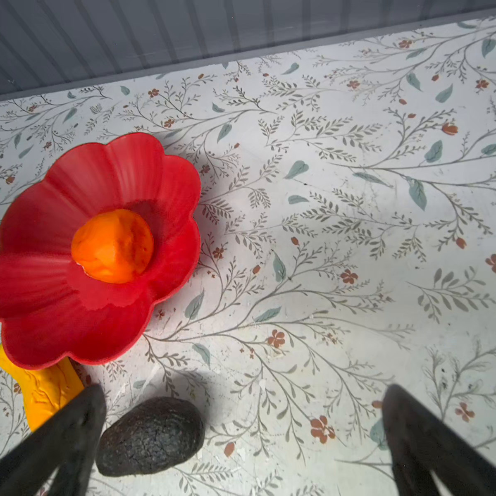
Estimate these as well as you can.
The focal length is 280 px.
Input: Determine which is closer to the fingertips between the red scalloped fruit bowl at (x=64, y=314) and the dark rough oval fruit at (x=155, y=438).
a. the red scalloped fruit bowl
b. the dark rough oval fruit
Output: b. the dark rough oval fruit
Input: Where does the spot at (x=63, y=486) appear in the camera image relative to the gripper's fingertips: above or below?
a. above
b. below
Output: b. below
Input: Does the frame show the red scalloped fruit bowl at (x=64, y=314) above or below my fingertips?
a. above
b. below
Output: a. above
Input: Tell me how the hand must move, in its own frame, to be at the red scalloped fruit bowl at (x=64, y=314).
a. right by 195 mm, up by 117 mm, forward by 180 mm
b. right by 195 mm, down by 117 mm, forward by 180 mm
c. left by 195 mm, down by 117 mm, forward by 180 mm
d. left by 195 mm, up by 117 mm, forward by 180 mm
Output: c. left by 195 mm, down by 117 mm, forward by 180 mm
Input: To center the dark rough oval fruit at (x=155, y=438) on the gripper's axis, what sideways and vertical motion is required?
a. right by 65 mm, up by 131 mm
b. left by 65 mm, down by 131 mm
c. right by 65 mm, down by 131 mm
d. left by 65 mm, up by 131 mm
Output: b. left by 65 mm, down by 131 mm
